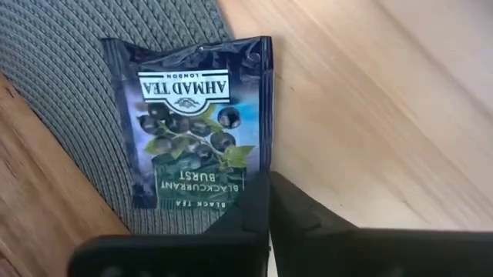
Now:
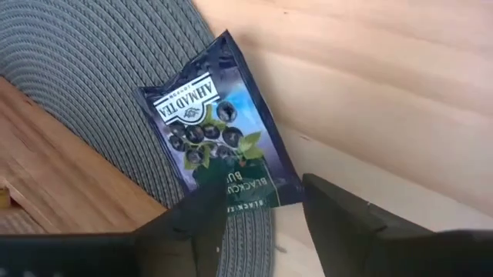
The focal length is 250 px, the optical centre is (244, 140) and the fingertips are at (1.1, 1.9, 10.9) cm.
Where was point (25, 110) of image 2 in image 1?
[6, 105]
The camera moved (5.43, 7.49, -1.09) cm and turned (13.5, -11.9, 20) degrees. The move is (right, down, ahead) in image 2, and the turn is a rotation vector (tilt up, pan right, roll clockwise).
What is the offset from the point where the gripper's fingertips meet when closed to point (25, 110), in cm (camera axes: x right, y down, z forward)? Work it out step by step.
In image 1: (6, 105)
Lens distortion: small
Corrected for the turn = (6, 105) rotated by (-13.5, 11.9, -20) degrees = (95, 229)
Shift in y = 229 - 110 = 119 px
Pixels from centre = 229 - 140 = 89 px
Depth = (focal length * move down - pixels from centre * move ahead) / shift = (250 * 7.49 - 89 * (-1.09)) / 119 = (1872.5 - (-97.01)) / 119 = 1969.51 / 119 = 16.6 cm
Right of the camera: about -14.7 cm
Down from the camera: about -2.0 cm
Offset = (right, down, depth) - fingertips = (-14.7, -2.0, 16.6) - (1.1, 1.9, 10.9) = (-15.8, -3.9, 5.7) cm
Is that point where the fingertips would close? no
